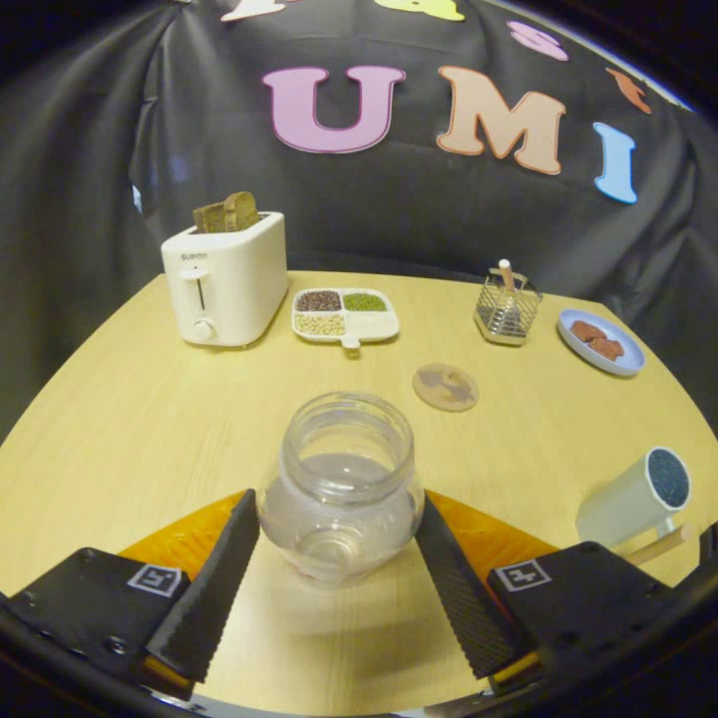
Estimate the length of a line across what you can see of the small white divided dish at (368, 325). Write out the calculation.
Actual span ≈ 15.1 cm
Edges: (291, 317), (398, 320)
Apparent span = √((398 − 291)² + (320 − 317)²) = 107 px
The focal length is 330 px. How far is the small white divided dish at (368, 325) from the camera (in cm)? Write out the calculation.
Depth = focal length × actual span ÷ apparent span = 330 × 15.1 ÷ 107 = 46.6 cm
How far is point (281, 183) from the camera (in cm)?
58.0
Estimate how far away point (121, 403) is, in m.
0.311
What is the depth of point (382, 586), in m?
0.199
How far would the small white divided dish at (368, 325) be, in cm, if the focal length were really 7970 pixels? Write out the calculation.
Depth = focal length × actual span ÷ apparent span = 7970 × 15.1 ÷ 107 = 1124.7 cm
